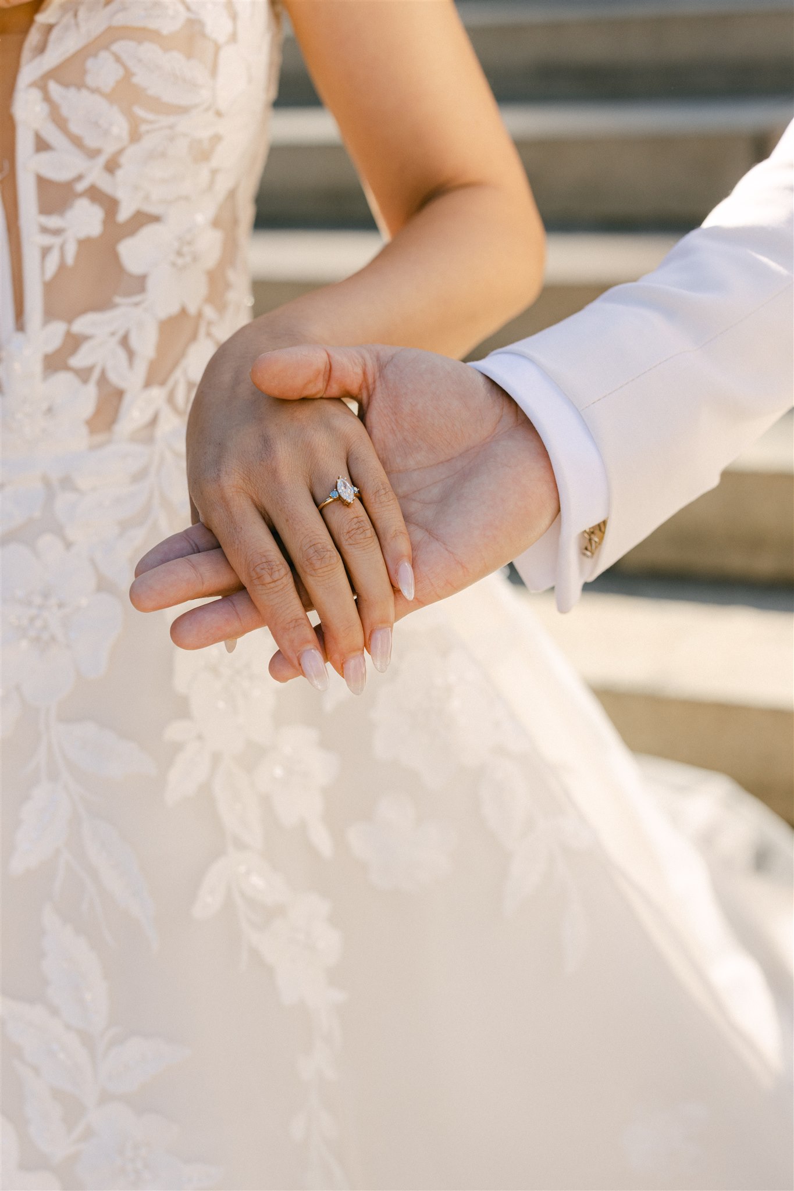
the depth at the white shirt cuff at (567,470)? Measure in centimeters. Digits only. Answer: 66.4
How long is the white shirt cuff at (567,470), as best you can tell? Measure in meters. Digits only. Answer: 0.105
